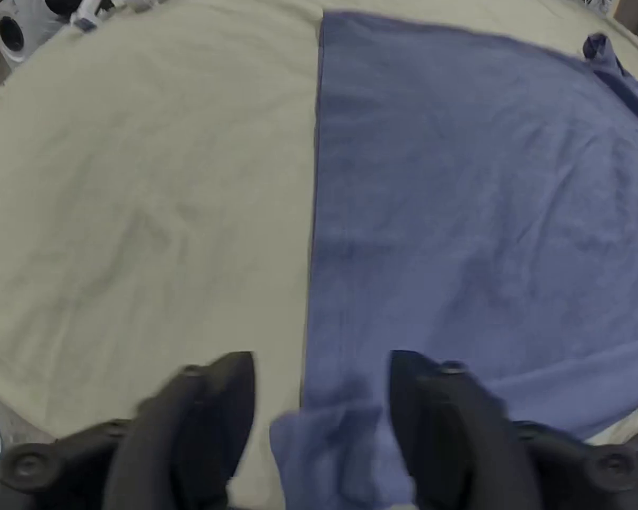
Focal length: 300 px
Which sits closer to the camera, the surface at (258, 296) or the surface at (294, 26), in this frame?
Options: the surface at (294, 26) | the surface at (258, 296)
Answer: the surface at (258, 296)
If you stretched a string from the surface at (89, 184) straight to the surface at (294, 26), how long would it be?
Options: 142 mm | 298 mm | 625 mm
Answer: 298 mm
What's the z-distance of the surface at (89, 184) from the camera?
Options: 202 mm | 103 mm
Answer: 202 mm
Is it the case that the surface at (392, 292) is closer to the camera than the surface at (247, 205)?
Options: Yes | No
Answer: Yes
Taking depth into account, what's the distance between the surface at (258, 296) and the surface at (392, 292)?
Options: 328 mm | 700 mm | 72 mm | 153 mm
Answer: 72 mm
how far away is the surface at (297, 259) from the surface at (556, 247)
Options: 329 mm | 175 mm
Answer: 175 mm
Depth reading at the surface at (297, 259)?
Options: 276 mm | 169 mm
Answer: 169 mm
